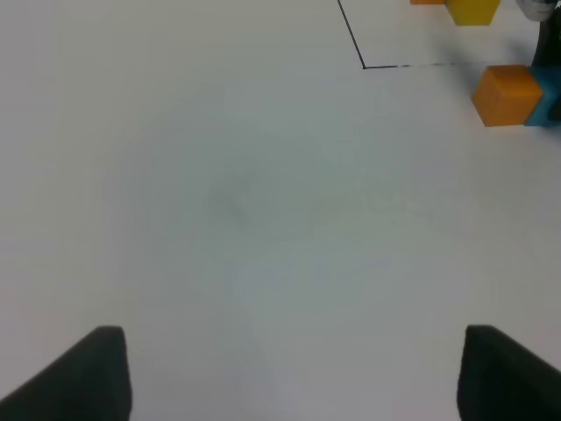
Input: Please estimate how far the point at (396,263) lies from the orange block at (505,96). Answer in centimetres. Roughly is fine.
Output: 19 centimetres.
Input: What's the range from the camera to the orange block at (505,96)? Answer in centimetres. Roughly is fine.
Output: 47 centimetres.
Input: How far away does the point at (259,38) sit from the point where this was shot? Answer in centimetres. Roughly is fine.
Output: 55 centimetres.
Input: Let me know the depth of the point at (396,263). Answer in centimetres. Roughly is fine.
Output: 39 centimetres.
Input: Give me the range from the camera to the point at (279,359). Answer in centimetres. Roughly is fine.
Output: 34 centimetres.
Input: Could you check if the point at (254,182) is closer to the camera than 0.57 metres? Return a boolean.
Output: True
